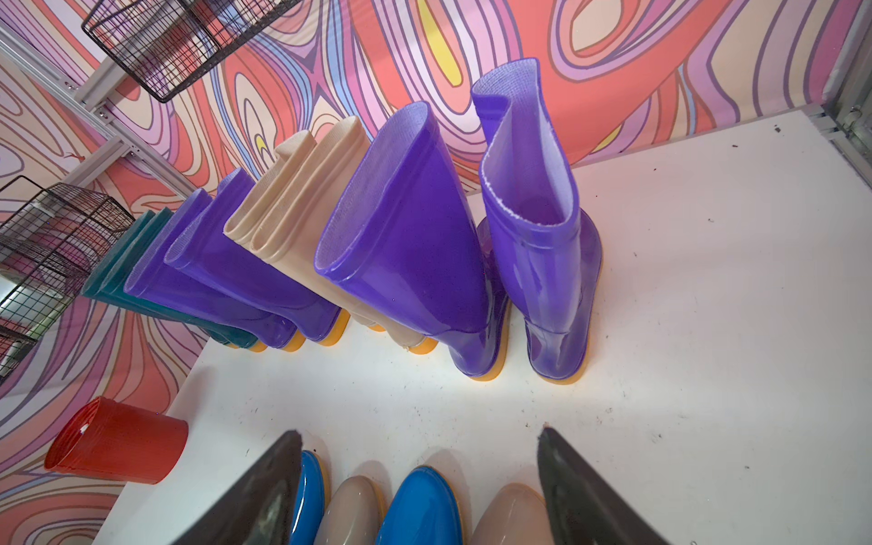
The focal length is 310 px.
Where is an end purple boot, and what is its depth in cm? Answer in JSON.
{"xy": [543, 231], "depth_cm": 13.4}
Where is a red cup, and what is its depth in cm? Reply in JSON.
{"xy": [119, 441], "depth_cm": 50.9}
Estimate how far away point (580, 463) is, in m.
0.079
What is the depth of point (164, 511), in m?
0.518
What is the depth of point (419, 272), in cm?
23.6
